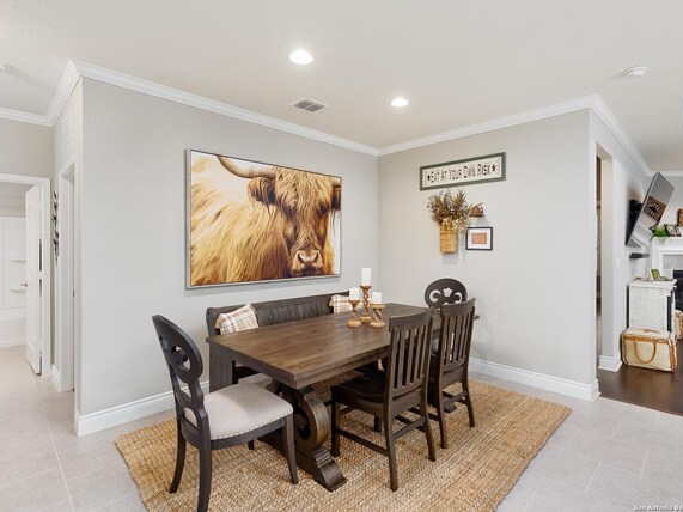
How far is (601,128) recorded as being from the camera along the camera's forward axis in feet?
11.2

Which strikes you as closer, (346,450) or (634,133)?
(346,450)

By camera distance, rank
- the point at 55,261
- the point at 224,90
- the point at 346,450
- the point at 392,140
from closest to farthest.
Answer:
the point at 346,450
the point at 224,90
the point at 55,261
the point at 392,140

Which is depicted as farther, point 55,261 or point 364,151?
point 364,151

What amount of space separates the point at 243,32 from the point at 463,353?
242 cm

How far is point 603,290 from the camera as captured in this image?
157 inches

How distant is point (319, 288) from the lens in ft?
13.9

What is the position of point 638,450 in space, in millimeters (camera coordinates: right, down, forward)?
(1871, 1225, 2370)

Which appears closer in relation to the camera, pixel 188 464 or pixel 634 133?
pixel 188 464

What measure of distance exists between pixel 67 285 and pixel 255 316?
72.3 inches

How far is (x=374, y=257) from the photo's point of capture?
4859 millimetres

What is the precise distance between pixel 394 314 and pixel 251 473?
5.24ft

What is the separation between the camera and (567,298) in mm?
3252

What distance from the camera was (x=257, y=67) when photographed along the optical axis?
8.75ft

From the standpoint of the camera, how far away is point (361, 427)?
2692 millimetres

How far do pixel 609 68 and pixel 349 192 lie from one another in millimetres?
2674

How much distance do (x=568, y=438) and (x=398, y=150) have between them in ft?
11.0

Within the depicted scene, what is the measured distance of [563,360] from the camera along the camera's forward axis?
328 cm

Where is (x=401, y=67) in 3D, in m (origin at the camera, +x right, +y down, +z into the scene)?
(0.42, -1.30, 2.65)

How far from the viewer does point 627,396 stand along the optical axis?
127 inches

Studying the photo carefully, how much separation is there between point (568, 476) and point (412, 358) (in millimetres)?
1110

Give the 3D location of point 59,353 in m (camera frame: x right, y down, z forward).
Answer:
(-2.50, 0.86, 3.51)

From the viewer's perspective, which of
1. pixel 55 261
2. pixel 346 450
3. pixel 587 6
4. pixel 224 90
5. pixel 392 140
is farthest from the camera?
pixel 392 140
